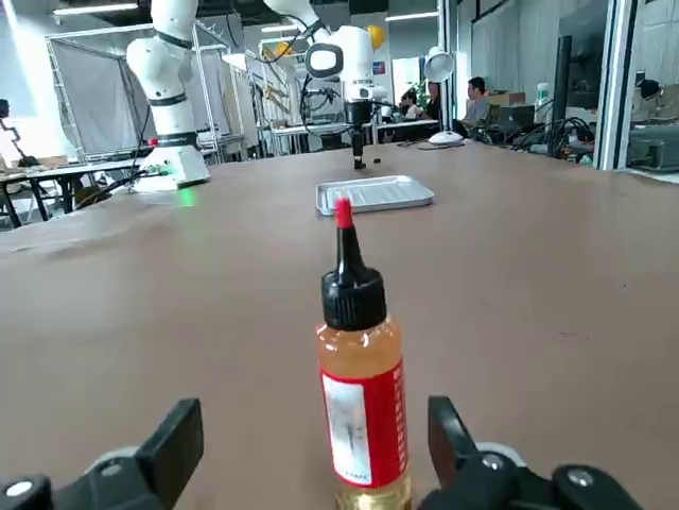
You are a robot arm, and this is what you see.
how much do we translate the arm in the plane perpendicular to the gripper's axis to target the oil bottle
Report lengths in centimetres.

1.5cm right / 1.3cm up

